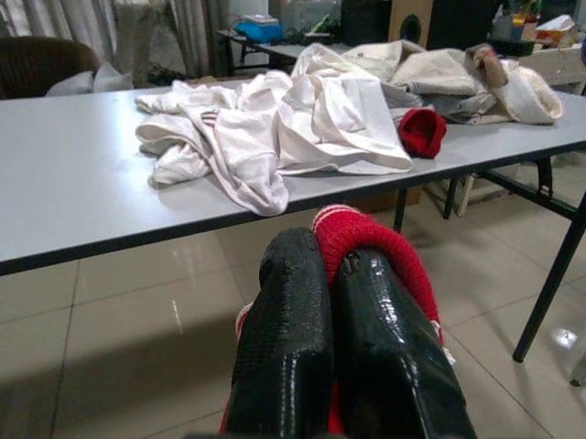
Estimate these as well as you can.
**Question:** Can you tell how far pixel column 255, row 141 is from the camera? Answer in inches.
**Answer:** 19.0 inches.

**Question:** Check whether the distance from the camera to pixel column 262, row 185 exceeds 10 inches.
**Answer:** Yes.

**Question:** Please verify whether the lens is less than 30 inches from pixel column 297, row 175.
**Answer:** Yes.

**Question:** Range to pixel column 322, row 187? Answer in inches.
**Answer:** 17.9 inches.

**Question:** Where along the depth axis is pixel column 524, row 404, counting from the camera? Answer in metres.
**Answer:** 0.945 metres.

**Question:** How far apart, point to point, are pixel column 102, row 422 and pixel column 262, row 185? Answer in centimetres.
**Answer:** 83.8 centimetres.

